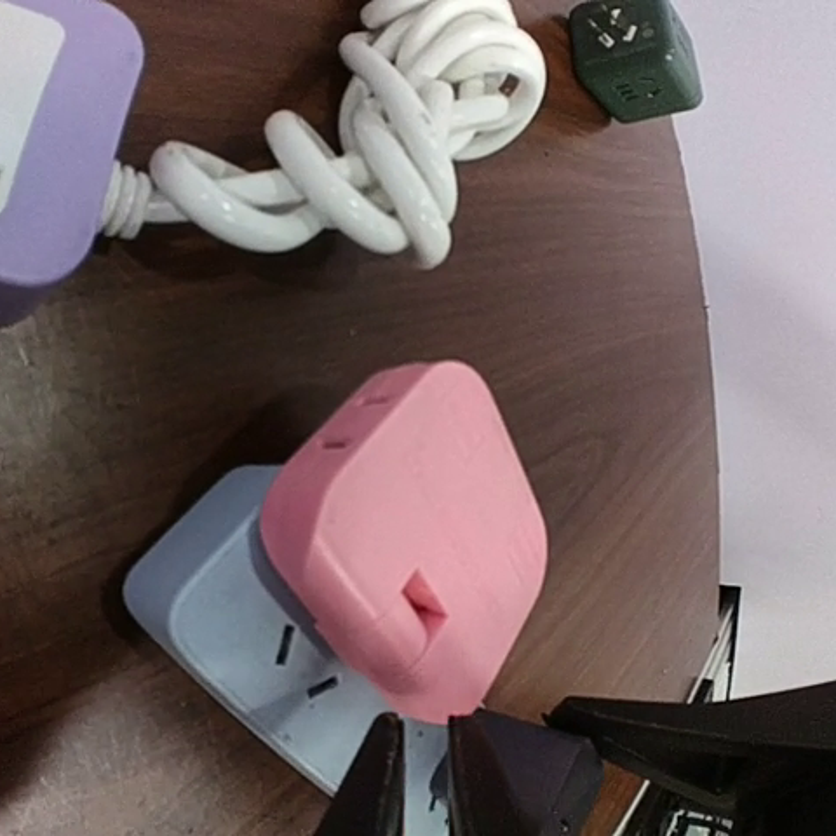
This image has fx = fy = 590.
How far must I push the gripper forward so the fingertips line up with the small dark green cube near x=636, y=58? Around 23.2 cm.
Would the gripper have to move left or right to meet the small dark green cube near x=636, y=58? Right.
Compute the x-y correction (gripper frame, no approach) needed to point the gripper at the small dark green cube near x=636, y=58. 10.4 cm right and 15.9 cm up.
